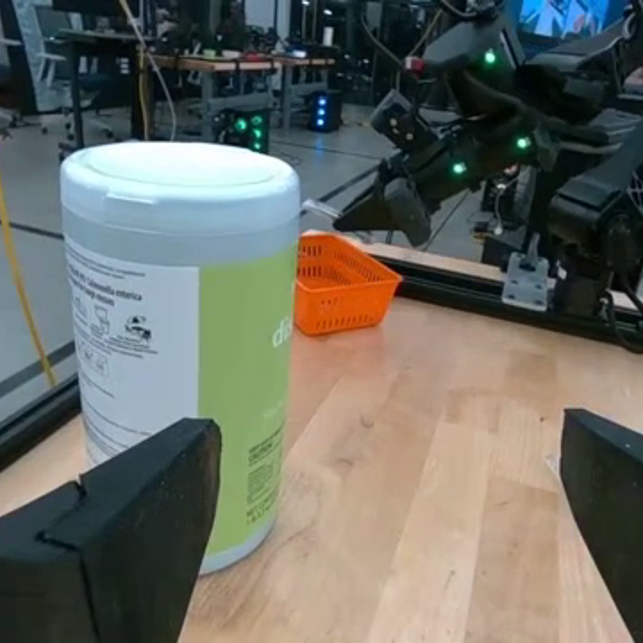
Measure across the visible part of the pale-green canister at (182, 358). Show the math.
Actual span ≈ 10.0 cm
Edge pixels: (77, 358), (290, 358)
Apparent span = 290 - 77 = 213 px
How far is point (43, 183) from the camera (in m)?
3.840
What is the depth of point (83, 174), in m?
0.235
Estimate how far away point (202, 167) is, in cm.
25.7
